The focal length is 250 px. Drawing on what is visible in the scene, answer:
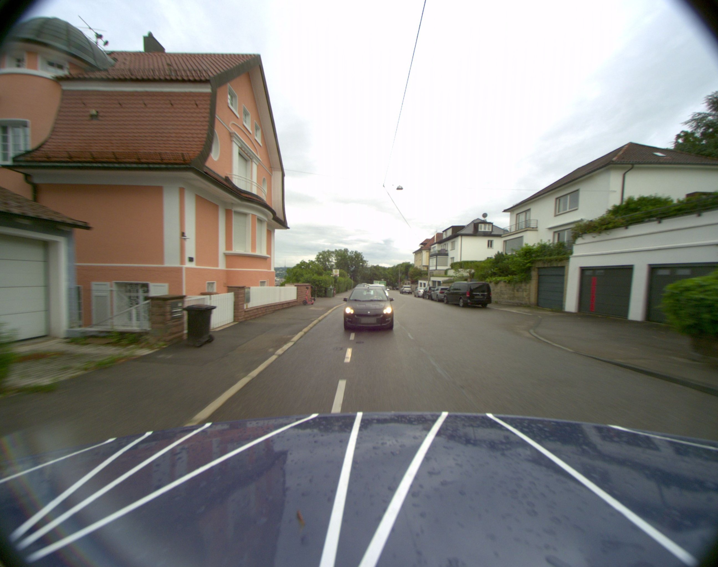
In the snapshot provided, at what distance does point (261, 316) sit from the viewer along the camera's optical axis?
1054cm

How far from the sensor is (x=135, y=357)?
5002 millimetres

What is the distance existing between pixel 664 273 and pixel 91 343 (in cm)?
1940

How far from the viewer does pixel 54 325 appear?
5.38 meters

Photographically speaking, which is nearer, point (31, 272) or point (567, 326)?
point (31, 272)

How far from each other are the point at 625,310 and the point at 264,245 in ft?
58.0

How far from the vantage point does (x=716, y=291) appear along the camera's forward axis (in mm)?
4415

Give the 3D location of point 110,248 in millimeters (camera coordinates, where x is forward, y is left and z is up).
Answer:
(8597, 8521, 1282)

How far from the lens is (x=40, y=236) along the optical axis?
5.06m

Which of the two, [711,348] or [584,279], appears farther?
[584,279]

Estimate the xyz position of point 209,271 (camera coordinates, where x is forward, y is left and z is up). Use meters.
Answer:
(10.10, 6.07, 0.59)

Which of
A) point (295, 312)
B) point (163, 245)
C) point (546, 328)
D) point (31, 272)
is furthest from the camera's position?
point (295, 312)

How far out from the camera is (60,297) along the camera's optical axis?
5.42m

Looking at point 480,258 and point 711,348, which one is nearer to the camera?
point 711,348

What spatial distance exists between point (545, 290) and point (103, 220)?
74.3 feet

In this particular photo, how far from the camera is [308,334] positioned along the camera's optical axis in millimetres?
8379

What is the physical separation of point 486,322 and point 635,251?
23.4ft

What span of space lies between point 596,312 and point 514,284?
6726mm

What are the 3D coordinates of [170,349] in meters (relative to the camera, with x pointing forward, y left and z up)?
(5.58, 4.20, -1.40)

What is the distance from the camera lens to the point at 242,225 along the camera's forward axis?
1187cm

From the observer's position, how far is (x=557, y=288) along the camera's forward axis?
1571 cm

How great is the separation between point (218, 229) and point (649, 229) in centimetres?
1826

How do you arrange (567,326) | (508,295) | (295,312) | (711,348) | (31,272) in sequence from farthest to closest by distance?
(508,295) > (295,312) > (567,326) > (31,272) > (711,348)
